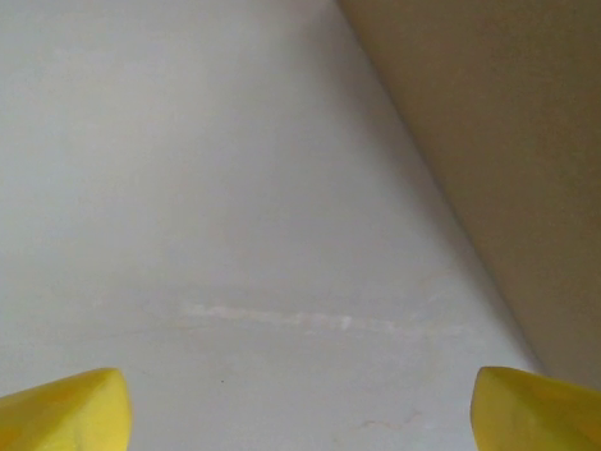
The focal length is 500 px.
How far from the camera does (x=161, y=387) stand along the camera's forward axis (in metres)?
0.179

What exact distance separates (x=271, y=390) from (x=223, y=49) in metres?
0.119

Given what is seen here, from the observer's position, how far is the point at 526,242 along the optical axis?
16.1cm

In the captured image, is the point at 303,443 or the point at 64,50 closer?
the point at 64,50

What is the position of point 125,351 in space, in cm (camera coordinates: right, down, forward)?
(-6.0, 4.4, 17.4)

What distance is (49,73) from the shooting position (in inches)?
5.73

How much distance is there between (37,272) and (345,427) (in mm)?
123

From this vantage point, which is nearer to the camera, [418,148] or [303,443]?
[418,148]

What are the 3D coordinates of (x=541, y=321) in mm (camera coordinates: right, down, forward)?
(84, 33, 178)

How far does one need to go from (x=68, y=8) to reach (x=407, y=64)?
10.0cm

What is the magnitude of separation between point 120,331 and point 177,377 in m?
0.026

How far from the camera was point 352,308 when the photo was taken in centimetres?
17.7

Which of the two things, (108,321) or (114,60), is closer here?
(114,60)

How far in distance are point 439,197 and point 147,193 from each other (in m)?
0.095

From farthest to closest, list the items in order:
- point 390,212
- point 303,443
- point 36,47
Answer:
point 303,443 > point 390,212 > point 36,47

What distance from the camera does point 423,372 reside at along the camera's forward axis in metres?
0.188

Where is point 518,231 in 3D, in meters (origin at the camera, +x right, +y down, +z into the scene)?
(0.069, 0.002, 0.160)

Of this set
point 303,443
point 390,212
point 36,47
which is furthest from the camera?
point 303,443

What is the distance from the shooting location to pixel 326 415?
7.45 inches

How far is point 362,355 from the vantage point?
0.183m

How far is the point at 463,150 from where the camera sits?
0.155 meters

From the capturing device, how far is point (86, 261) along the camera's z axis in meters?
0.163

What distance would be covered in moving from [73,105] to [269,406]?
0.123 metres
